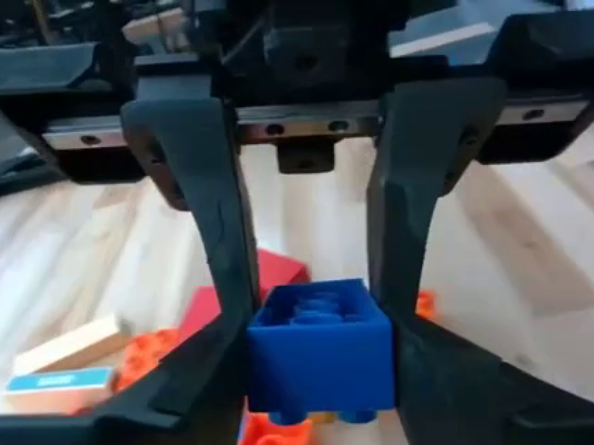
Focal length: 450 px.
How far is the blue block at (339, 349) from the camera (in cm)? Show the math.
Physical span ≈ 2.9 cm
Endpoints: (251, 356), (391, 345)
Span in the image = √((391 - 251)² + (356 - 345)²) = 140 px
Depth = focal length · physical span / span in the image = 450 · 2.9 / 140 = 9.3 cm
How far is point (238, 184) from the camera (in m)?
0.12
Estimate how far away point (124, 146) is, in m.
0.16
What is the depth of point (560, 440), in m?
0.05
